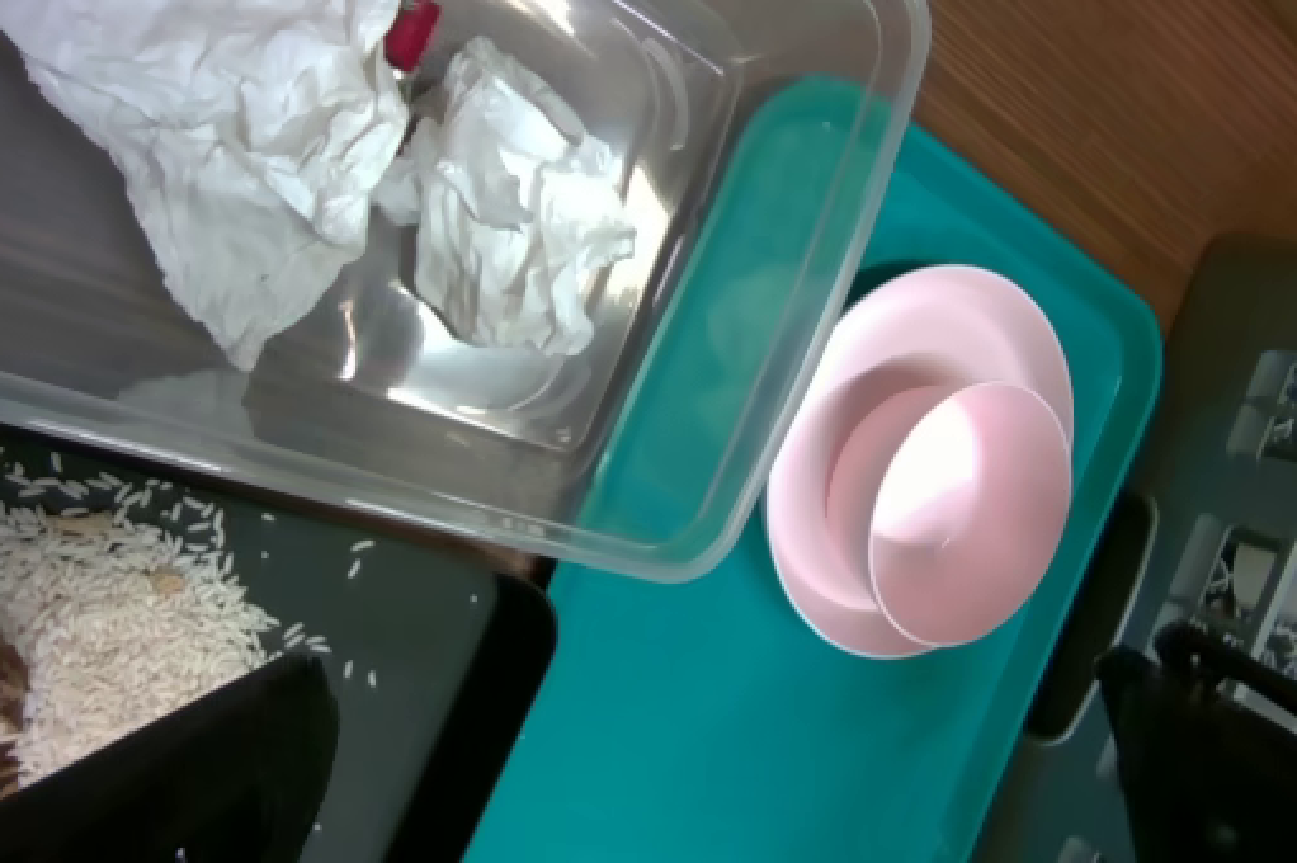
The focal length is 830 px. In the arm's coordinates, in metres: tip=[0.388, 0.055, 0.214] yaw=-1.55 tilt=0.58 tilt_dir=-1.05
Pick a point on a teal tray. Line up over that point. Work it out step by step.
Teal tray: pixel (724, 744)
Going straight down, the gripper lands at: (408, 394)
Gap right in the image ≈ 0.127 m
Gap up in the image ≈ -0.174 m
Image right, in the arm's axes = (cos(yaw), sin(yaw)) = (cos(-1.55), sin(-1.55)) = (0.021, -1.000)
Image up, in the arm's axes = (-sin(yaw), cos(yaw)) = (1.000, 0.021)
Move = gap right · image right + gap up · image up = 0.127 · (0.021, -1.000) + (-0.174) · (1.000, 0.021) = (-0.171, -0.131) m
Goal = tip + move = (0.388, 0.055) + (-0.171, -0.131) = (0.217, -0.076) m
Distance to move = √((-0.171)² + (-0.131)²) = 0.215 m
Lined up before moving (within 0.02 m)? 0.215 ≥ 0.02, so no
